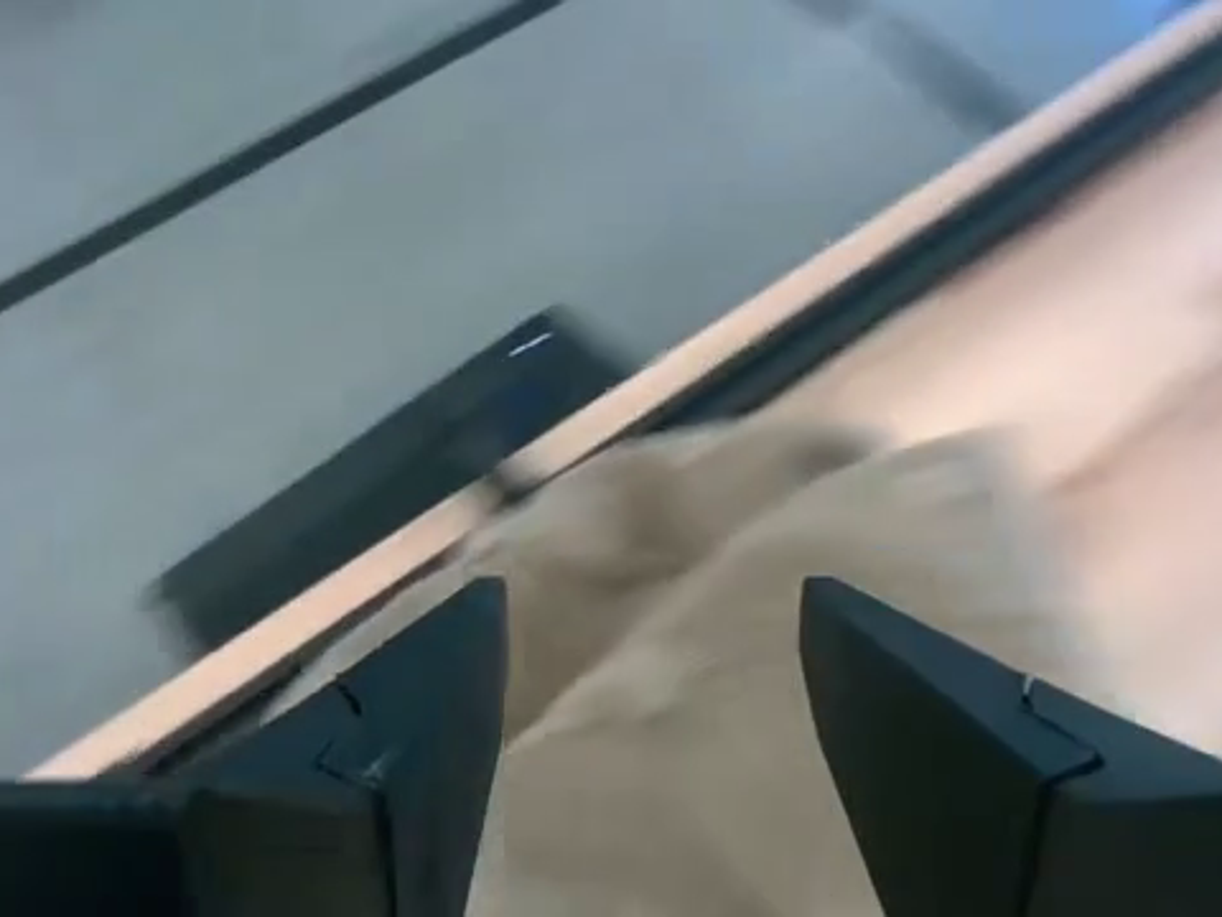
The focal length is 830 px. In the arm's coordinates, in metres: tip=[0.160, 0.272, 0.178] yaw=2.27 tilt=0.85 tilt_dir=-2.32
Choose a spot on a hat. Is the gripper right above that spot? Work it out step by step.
Hat: at (739, 587)
Where the gripper would land: (692, 750)
Offset right in the image ≈ 0.015 m
Offset up in the image ≈ 0.038 m
Image right, in the arm's axes = (cos(yaw), sin(yaw)) = (cos(2.27), sin(2.27)) = (-0.644, 0.765)
Image up, in the arm's axes = (-sin(yaw), cos(yaw)) = (-0.765, -0.644)
Move = offset right × image right + offset up × image up = 0.015 × (-0.644, 0.765) + 0.038 × (-0.765, -0.644) = (-0.039, -0.013) m
Target = tip + move = (0.160, 0.272) + (-0.039, -0.013) = (0.121, 0.259) m
Distance to move = √((-0.039)² + (-0.013)²) = 0.041 m
Lined up (within 0.02 m)? 0.041 ≥ 0.02, so no
